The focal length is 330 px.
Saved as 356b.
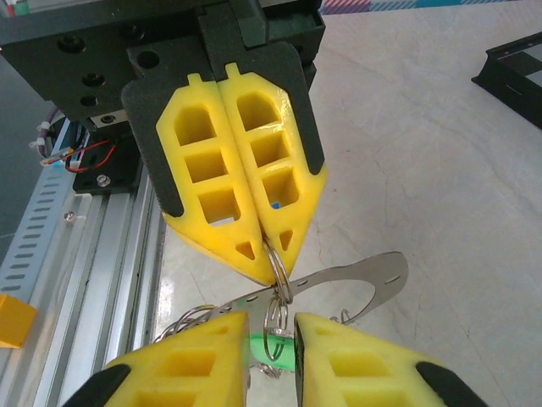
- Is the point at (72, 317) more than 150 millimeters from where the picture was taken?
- Yes.
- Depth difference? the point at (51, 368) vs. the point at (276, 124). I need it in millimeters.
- Approximately 163 millimeters.
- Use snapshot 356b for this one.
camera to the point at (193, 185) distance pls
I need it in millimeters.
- Approximately 94 millimeters.
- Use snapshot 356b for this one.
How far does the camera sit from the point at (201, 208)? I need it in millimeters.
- Approximately 101 millimeters.
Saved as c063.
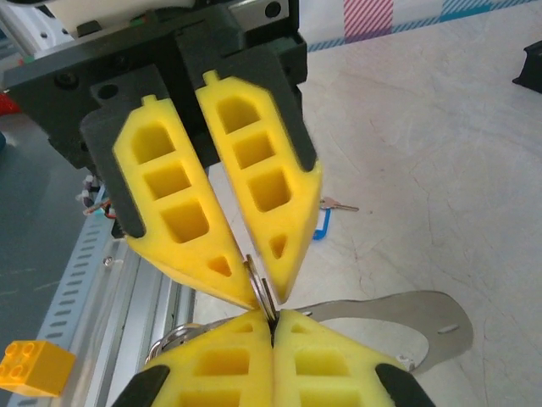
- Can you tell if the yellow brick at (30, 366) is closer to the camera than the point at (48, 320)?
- Yes.
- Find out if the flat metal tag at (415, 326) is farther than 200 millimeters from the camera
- Yes.
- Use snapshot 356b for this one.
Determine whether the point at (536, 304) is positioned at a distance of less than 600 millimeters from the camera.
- Yes.
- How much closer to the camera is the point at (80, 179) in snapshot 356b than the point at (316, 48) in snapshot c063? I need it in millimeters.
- 273 millimeters.
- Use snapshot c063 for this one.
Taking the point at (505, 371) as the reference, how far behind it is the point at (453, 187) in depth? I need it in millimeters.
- Approximately 107 millimeters.
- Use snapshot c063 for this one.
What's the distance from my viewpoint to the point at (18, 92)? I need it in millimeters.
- Approximately 98 millimeters.
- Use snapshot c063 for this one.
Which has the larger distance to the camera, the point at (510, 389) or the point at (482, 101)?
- The point at (482, 101).
